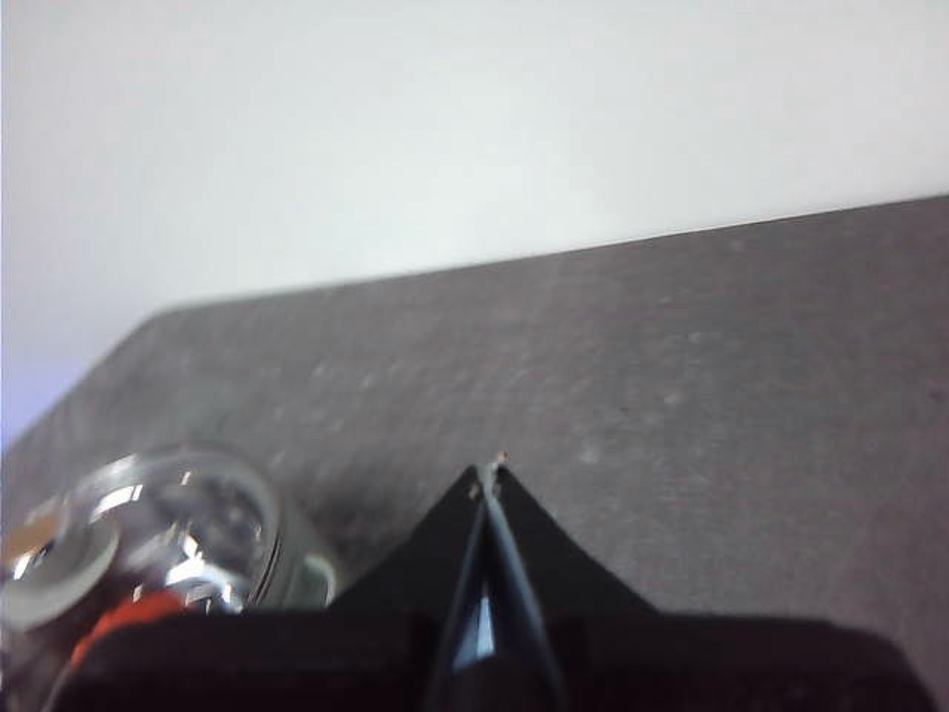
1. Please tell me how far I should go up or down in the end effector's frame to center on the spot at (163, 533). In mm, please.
228 down
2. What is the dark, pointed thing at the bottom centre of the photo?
A robot's or hand-held gripper
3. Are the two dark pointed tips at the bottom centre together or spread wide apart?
Together
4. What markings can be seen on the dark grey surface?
Faint pale specks and smudges
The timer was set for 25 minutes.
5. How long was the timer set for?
The timer was set for 25 minutes.
